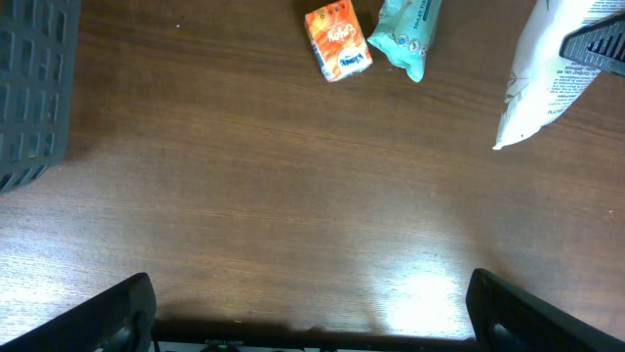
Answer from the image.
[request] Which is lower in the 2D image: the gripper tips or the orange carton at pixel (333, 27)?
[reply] In the 2D image, the gripper tips appear lower than the orange carton at pixel (333, 27).
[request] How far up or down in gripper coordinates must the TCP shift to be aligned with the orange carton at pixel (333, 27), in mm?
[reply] Go 66 mm up.
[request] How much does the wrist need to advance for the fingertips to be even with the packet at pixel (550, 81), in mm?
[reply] Something like 190 mm.
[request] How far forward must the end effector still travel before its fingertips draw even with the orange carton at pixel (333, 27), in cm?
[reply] About 30.6 cm, forward only.
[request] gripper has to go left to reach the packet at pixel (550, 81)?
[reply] no
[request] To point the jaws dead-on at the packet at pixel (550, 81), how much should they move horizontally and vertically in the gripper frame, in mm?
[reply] It's 191 mm right and 30 mm up in the gripper's frame.
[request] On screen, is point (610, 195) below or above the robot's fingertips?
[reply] Point (610, 195) appears above the robot's fingertips in the 2D image.
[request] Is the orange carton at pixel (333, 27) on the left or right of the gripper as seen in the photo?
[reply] I'd say right.
